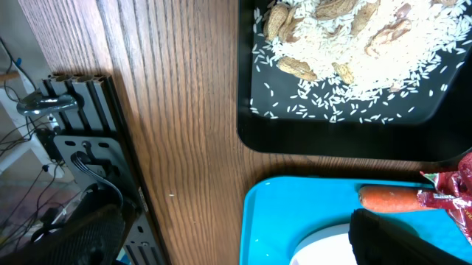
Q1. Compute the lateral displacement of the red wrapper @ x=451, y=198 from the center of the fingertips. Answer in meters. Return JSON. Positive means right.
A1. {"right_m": 0.201}

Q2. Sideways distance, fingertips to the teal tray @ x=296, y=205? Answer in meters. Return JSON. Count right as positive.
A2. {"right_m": 0.076}

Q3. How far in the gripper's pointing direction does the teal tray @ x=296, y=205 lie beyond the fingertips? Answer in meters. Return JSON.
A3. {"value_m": 0.161}

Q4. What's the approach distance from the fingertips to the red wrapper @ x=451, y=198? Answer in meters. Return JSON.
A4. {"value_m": 0.101}

